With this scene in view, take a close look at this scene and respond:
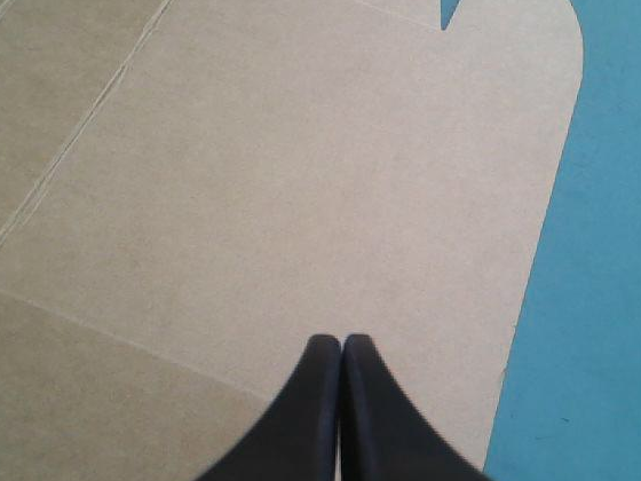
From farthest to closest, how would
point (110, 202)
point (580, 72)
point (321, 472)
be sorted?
1. point (580, 72)
2. point (110, 202)
3. point (321, 472)

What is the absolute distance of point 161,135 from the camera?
13.77 inches

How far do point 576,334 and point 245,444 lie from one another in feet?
0.925

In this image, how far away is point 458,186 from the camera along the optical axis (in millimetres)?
348

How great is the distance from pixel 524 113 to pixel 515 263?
0.108m

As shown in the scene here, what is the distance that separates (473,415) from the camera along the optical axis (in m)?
0.296

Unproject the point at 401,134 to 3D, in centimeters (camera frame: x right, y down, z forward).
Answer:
(5.2, -6.8, 36.0)

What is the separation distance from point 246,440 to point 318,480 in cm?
1.5

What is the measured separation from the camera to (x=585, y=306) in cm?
32.2

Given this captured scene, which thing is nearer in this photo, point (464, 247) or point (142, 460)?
point (142, 460)

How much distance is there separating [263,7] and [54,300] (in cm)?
23.6

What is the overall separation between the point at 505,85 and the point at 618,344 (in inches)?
7.09

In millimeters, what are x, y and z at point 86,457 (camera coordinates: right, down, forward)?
(-112, 104, 279)

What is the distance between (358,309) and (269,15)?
0.713ft

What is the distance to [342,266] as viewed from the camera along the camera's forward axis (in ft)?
1.060

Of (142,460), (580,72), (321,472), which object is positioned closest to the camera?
(321,472)

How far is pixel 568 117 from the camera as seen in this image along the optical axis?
0.372 m

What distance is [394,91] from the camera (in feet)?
1.224

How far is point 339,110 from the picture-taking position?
0.365 metres

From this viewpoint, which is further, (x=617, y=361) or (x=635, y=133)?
(x=635, y=133)

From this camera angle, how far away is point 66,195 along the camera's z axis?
33.1 centimetres

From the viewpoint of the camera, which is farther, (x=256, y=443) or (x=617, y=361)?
(x=617, y=361)

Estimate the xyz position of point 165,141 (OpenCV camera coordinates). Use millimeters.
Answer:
(-95, -61, 348)
